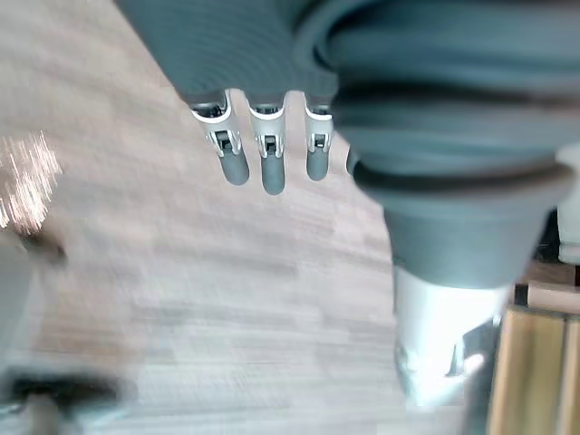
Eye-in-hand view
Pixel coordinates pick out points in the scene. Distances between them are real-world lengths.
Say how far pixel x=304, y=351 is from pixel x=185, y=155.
The distance is about 51 centimetres.

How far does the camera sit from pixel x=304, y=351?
Somewhere near 65 centimetres.

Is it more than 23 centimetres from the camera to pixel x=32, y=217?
yep

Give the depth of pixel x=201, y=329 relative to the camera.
About 54 centimetres.

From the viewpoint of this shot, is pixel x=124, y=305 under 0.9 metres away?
yep

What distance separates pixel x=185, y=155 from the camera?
I'd estimate 54 centimetres.

